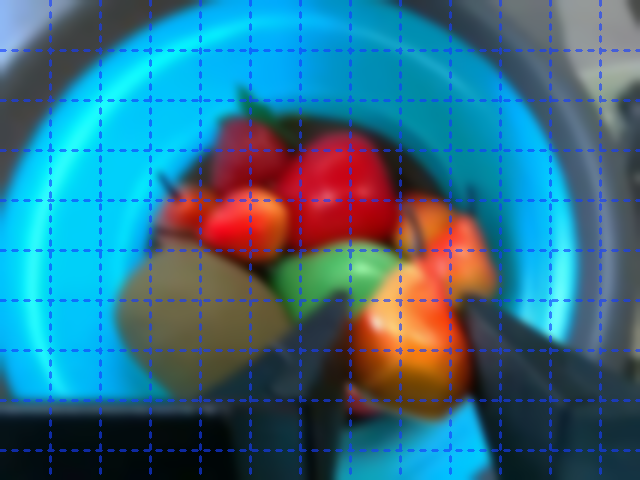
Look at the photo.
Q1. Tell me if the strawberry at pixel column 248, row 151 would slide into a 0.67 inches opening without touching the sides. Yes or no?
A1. No

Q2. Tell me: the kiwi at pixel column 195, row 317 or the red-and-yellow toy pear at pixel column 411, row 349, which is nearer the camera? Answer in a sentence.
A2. Of the kiwi at pixel column 195, row 317 and the red-and-yellow toy pear at pixel column 411, row 349, the shallower in depth is the red-and-yellow toy pear.

